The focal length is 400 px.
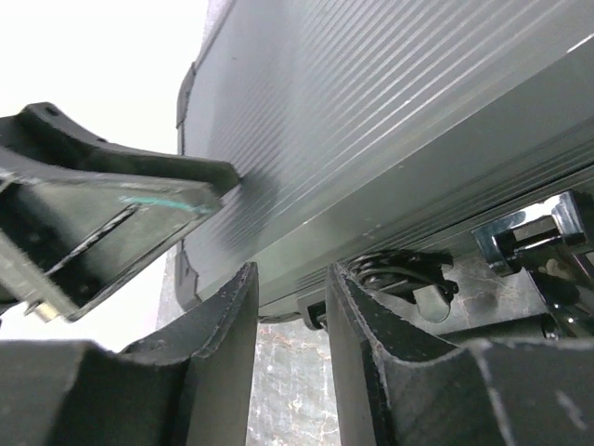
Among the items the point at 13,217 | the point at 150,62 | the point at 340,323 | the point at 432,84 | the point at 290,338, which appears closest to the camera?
the point at 340,323

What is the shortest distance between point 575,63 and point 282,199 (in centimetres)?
11.7

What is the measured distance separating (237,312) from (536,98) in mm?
86

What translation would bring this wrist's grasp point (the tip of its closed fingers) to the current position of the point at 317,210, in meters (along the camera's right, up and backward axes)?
(0.010, 0.022, -0.004)

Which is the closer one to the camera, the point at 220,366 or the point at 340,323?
the point at 220,366

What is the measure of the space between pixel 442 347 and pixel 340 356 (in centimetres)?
2.9

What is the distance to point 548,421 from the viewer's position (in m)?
0.03

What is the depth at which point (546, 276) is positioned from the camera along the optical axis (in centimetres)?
13.8

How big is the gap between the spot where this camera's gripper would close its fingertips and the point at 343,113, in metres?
0.06

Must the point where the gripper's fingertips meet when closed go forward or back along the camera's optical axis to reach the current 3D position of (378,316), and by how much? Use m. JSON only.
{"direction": "back", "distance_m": 0.058}

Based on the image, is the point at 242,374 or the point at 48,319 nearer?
the point at 242,374

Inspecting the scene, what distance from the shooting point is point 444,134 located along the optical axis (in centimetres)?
10.9

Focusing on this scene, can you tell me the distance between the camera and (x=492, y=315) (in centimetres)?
19.3

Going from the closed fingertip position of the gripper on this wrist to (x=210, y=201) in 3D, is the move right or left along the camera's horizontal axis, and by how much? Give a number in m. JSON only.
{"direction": "left", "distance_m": 0.036}

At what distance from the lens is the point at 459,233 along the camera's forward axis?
155mm

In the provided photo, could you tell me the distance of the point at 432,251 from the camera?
0.17 metres

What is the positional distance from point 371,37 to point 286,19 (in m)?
0.07

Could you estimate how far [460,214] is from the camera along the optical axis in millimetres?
136

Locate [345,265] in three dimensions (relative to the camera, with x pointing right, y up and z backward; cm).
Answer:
(2.2, -1.9, -18.0)

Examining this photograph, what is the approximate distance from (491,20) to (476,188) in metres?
0.04

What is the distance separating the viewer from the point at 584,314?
5.35 inches

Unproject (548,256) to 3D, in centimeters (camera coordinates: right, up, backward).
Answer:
(8.5, -1.2, -13.6)

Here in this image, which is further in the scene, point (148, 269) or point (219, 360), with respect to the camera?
point (148, 269)

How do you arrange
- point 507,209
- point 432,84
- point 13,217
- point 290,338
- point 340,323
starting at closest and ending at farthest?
point 340,323 < point 432,84 < point 507,209 < point 13,217 < point 290,338

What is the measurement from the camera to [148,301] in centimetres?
72.2

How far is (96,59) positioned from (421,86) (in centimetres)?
65.7

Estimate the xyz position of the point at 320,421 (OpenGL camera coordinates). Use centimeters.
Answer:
(1.7, -14.2, -28.7)
